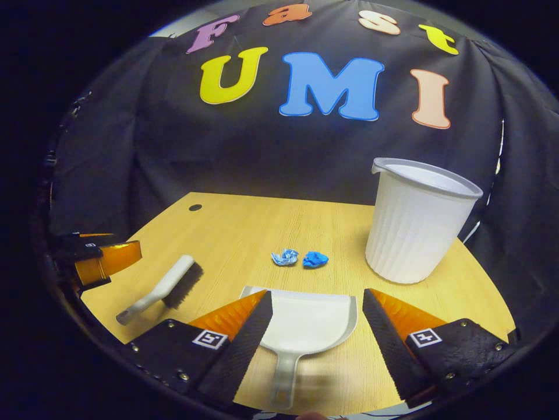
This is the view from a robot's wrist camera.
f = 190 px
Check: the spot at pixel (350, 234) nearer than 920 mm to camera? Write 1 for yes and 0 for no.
1

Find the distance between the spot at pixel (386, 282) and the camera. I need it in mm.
315

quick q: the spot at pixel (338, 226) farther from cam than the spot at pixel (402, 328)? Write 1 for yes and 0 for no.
1

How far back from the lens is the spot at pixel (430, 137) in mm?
457

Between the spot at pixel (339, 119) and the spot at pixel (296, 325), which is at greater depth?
spot at pixel (339, 119)

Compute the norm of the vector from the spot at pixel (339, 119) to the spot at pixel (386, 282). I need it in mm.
561

